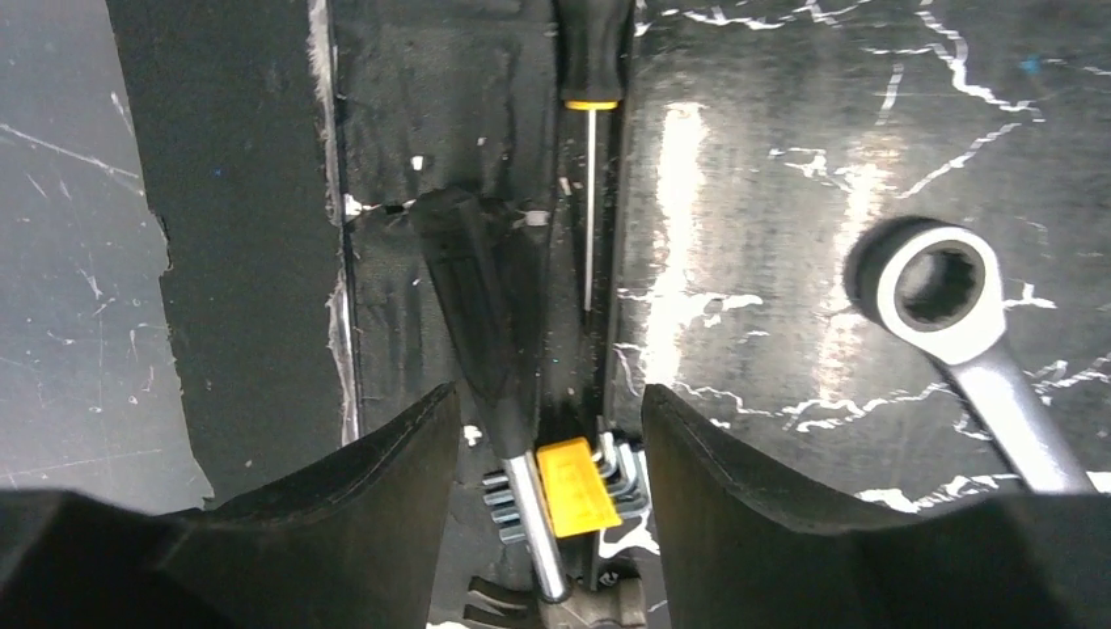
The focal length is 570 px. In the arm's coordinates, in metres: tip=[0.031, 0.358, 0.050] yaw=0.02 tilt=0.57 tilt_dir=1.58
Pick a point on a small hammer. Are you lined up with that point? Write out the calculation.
Small hammer: pixel (482, 308)
Spot straight below the gripper: (548, 347)
Gap right in the image ≈ -0.018 m
Gap up in the image ≈ 0.021 m
Image right, in the arm's axes = (cos(yaw), sin(yaw)) = (cos(0.02), sin(0.02)) = (1.000, 0.020)
Image up, in the arm's axes = (-sin(yaw), cos(yaw)) = (-0.020, 1.000)
Move = gap right × image right + gap up × image up = -0.018 × (1.000, 0.020) + 0.021 × (-0.020, 1.000) = (-0.018, 0.021) m
Target = tip + move = (0.031, 0.358) + (-0.018, 0.021) = (0.013, 0.379) m
Distance to move = √((-0.018)² + 0.021²) = 0.028 m
Lined up (within 0.02 m)? 0.028 ≥ 0.02, so no
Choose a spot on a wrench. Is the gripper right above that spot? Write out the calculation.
Wrench: pixel (946, 299)
Spot straight below the gripper: (548, 347)
Gap right in the image ≈ 0.123 m
Gap up in the image ≈ 0.018 m
Image right, in the arm's axes = (cos(yaw), sin(yaw)) = (cos(0.02), sin(0.02)) = (1.000, 0.020)
Image up, in the arm's axes = (-sin(yaw), cos(yaw)) = (-0.020, 1.000)
Move = gap right × image right + gap up × image up = 0.123 × (1.000, 0.020) + 0.018 × (-0.020, 1.000) = (0.123, 0.020) m
Target = tip + move = (0.031, 0.358) + (0.123, 0.020) = (0.154, 0.378) m
Distance to move = √(0.123² + 0.020²) = 0.125 m
Lined up (within 0.02 m)? 0.125 ≥ 0.02, so no
